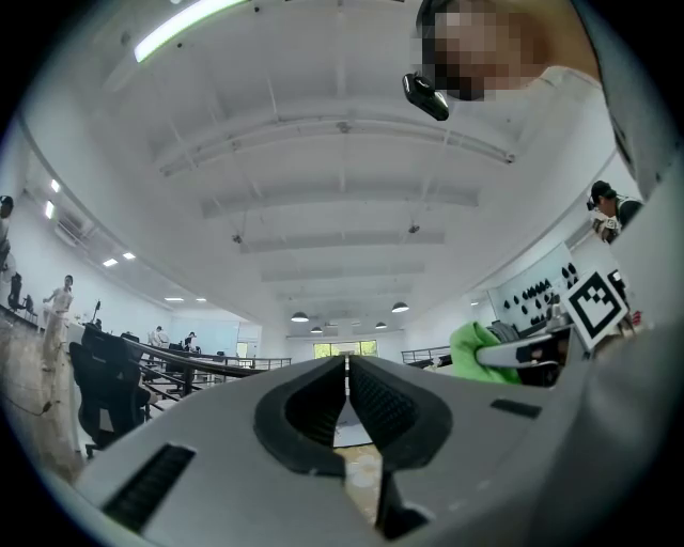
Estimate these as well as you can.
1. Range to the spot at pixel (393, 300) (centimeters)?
690.1 centimeters
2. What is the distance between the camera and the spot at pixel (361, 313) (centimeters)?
755.2 centimeters
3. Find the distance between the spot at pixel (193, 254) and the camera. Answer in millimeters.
2599 millimeters
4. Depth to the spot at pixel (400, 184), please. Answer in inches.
99.5 inches
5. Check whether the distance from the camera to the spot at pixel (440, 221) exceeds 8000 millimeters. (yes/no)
no
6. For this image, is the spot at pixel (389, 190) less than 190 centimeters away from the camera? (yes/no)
no
